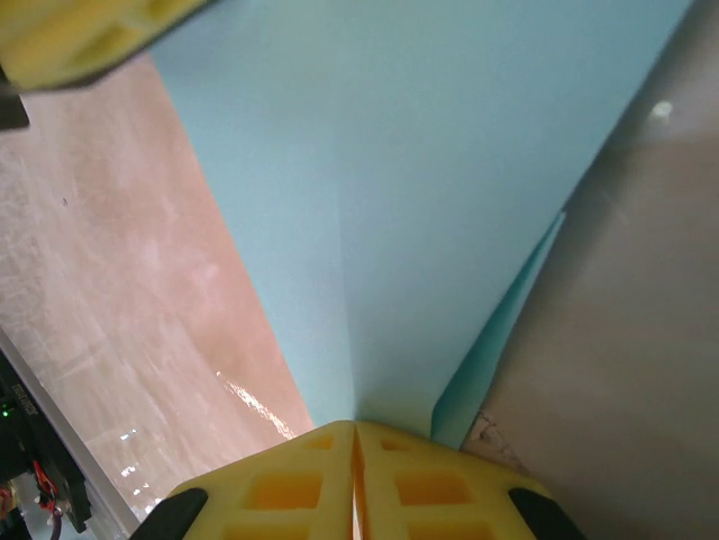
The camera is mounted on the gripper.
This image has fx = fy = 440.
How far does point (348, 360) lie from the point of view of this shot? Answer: Around 0.086 meters.
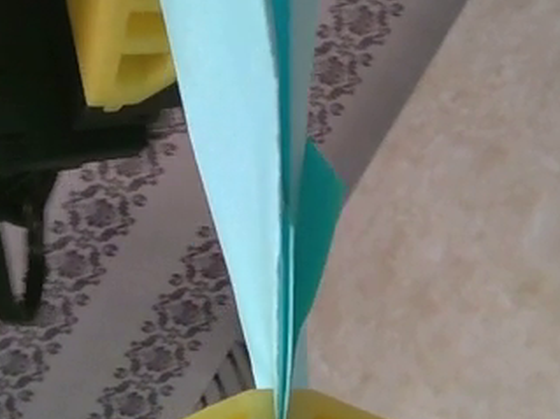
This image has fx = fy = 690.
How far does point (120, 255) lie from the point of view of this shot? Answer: Around 0.689 meters.
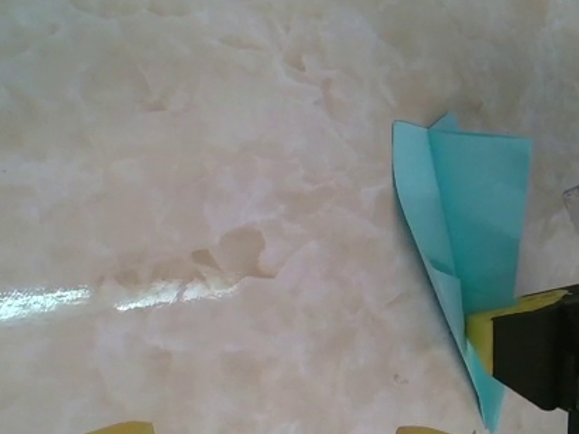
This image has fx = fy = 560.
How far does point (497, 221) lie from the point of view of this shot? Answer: Around 0.351 meters.
